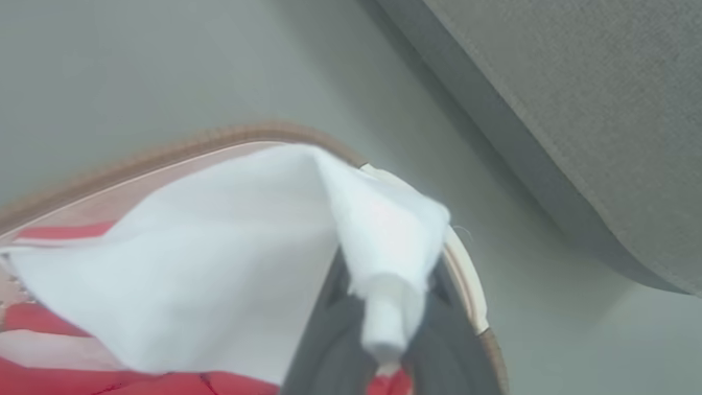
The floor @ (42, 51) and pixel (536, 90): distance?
42 cm
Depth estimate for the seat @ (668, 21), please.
27 cm
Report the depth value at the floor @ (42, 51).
46 cm
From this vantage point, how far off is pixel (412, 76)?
56 cm
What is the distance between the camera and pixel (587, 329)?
49 cm
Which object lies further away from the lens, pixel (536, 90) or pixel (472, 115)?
Pixel (472, 115)
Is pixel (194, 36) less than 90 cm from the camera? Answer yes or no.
Yes
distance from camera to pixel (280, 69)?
53 cm
